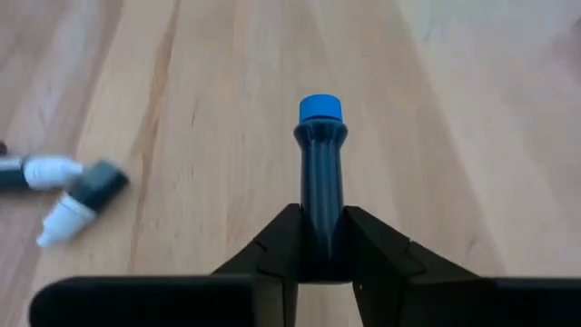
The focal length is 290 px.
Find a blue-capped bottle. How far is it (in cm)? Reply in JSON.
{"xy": [320, 144], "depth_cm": 10.6}
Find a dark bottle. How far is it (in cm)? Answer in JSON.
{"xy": [320, 196], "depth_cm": 9.9}
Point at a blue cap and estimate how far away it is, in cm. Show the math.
Position in the image: (320, 108)
Edges: (300, 109), (341, 107)
Size in pixels = √((341 - 300)² + (109 - 107)²) = 41 px
Actual size ≈ 1.6 cm
Distance = focal length · actual size / size in pixels = 290 · 1.6 / 41 = 11.3 cm
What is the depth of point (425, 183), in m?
0.17
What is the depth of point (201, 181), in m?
0.17
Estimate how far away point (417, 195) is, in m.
0.17
